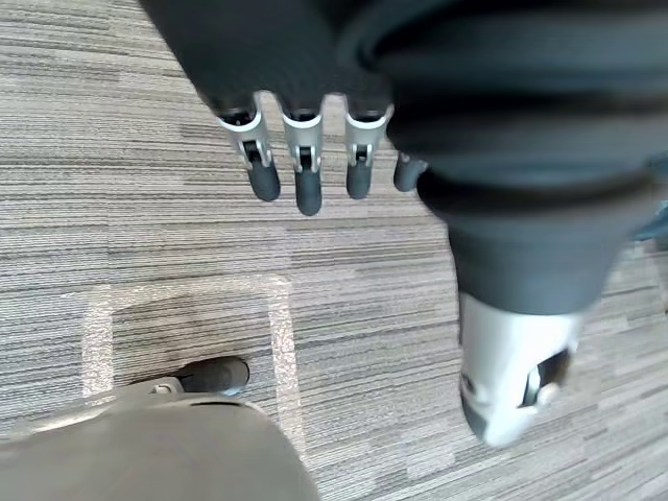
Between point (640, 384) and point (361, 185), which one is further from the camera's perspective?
point (640, 384)

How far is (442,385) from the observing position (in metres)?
0.66

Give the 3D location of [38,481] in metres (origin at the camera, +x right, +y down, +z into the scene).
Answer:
(-0.138, 0.100, 0.138)

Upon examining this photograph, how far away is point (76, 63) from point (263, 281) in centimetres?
50.0

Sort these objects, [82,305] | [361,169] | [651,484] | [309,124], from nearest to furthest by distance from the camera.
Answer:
[309,124] < [361,169] < [82,305] < [651,484]

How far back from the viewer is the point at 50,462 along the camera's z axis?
15.0cm

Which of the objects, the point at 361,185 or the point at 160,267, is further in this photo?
the point at 160,267

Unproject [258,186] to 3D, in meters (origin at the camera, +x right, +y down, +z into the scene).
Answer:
(-0.043, -0.037, 0.160)

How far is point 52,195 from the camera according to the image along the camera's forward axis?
50.1 cm

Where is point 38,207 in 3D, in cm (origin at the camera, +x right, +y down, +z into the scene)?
(-48.2, -8.3, 49.2)

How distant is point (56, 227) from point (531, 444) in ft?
3.32

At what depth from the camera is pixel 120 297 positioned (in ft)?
1.67

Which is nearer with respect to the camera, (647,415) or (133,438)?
(133,438)

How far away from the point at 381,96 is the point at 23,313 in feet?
2.11

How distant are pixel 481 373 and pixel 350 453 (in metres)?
0.60

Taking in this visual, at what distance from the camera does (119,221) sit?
0.53m

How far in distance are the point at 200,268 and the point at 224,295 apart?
0.207 feet

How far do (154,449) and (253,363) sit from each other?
0.40 m

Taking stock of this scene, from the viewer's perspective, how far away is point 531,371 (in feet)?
0.22

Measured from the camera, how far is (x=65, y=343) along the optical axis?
47.7cm

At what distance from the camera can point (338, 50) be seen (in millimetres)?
56

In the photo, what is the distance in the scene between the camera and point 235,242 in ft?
1.90

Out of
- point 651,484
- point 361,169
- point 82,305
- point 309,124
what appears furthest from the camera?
point 651,484
